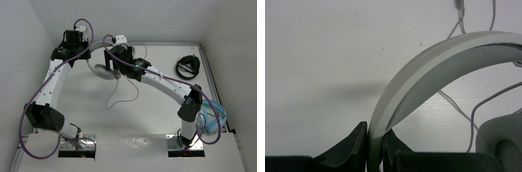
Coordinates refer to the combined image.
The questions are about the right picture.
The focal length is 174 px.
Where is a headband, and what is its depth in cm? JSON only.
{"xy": [438, 55], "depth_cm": 10.3}
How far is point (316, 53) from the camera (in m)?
0.418
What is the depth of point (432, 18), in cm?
44.5
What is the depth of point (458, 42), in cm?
10.4
